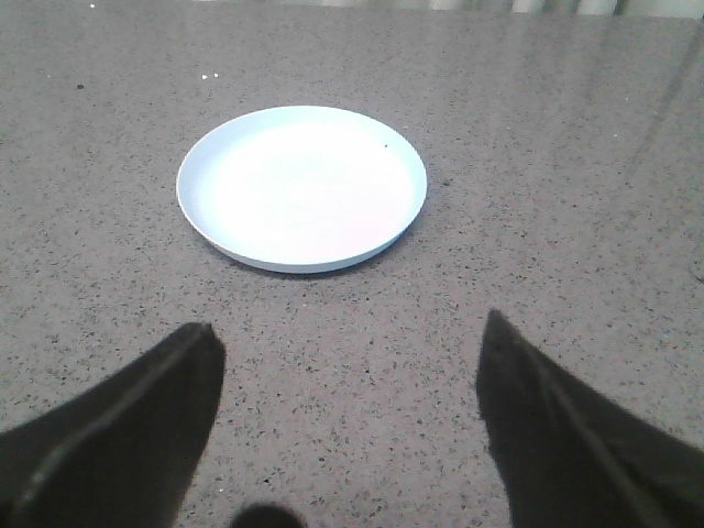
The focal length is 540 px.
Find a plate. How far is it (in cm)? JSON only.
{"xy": [297, 189], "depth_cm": 42.4}
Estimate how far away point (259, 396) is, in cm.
29.9
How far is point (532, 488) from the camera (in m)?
0.086
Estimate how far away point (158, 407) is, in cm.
8.7
